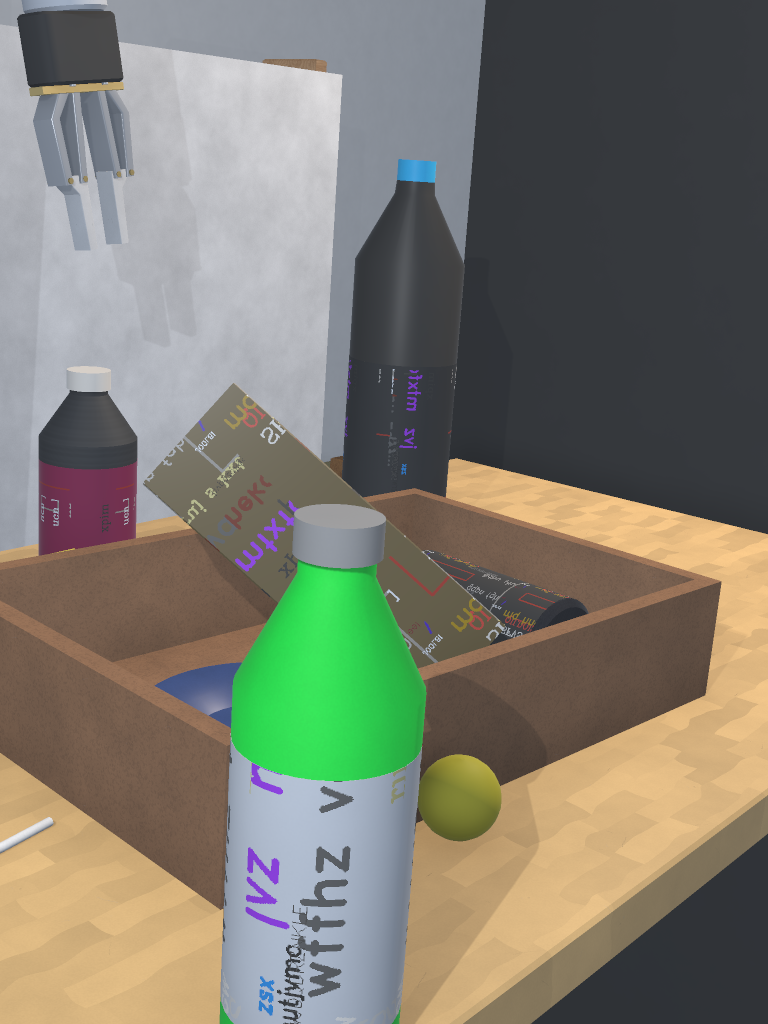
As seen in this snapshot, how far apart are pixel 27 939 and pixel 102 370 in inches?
18.39

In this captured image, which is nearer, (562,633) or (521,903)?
(521,903)

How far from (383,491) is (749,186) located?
1.458ft

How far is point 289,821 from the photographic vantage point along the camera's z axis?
0.410 metres

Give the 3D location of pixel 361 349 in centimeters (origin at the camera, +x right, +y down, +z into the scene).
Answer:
(-1.8, -12.9, 101.3)

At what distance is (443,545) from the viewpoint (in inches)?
36.41

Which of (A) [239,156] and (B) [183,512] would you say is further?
(A) [239,156]

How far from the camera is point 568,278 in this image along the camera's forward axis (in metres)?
1.283

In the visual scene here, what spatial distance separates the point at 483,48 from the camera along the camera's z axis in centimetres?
130.6

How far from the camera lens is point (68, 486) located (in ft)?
2.861

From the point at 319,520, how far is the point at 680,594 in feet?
1.291

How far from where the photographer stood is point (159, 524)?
42.61 inches

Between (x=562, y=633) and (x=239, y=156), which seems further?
(x=239, y=156)

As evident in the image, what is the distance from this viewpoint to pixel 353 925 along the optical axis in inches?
16.57

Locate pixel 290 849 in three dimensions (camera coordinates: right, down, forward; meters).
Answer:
(-0.030, 0.109, 0.412)

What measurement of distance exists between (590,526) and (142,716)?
0.684 m

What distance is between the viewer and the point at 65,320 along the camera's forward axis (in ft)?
4.086
